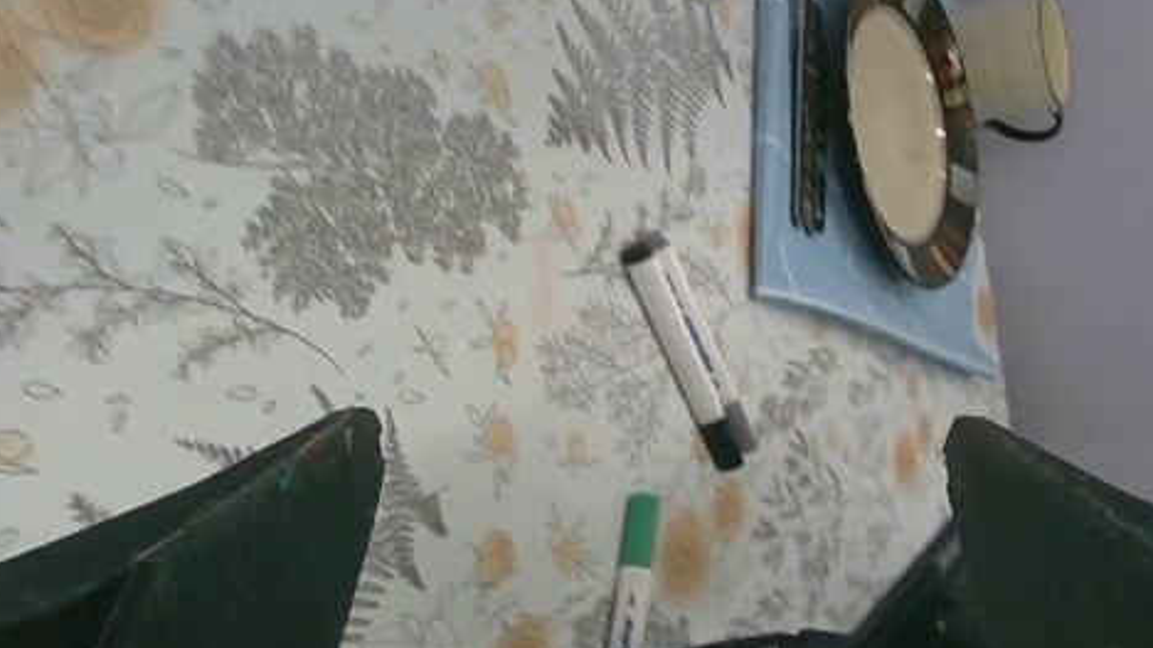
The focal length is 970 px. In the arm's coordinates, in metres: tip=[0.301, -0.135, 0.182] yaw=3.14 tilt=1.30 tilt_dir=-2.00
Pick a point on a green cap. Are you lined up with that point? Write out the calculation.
Green cap: pixel (644, 513)
Going straight down, the gripper lands at: (116, 455)
Offset right in the picture ~ 0.215 m
Offset up in the picture ~ -0.015 m
Picture right, in the arm's axes = (cos(yaw), sin(yaw)) = (cos(3.14), sin(3.14)) = (-1.000, 0.002)
Picture up, in the arm's axes = (-sin(yaw), cos(yaw)) = (-0.002, -1.000)
Move = offset right * picture right + offset up * picture up = 0.215 * (-1.000, 0.002) + (-0.015) * (-0.002, -1.000) = (-0.215, 0.015) m
New position = tip + move = (0.301, -0.135) + (-0.215, 0.015) = (0.086, -0.120) m
Length of the move = sqrt((-0.215)**2 + 0.015**2) = 0.216 m
Lined up (within 0.02 m)? 0.216 >= 0.02, so no
